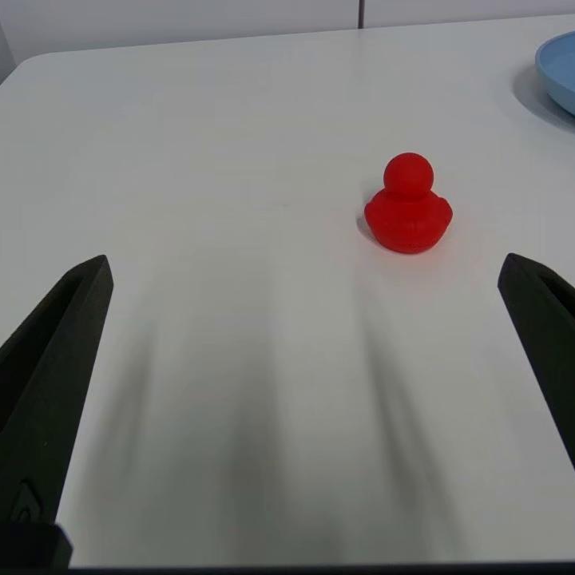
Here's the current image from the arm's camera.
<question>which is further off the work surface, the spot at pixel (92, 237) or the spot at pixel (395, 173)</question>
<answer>The spot at pixel (395, 173)</answer>
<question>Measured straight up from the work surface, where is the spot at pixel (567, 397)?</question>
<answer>Approx. 98 mm</answer>
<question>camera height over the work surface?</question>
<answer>Approx. 178 mm</answer>
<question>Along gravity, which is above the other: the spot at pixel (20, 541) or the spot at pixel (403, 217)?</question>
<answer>The spot at pixel (20, 541)</answer>
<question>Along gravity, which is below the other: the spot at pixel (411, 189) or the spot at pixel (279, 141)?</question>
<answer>The spot at pixel (279, 141)</answer>
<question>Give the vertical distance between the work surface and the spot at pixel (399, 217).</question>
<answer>Approx. 20 mm</answer>
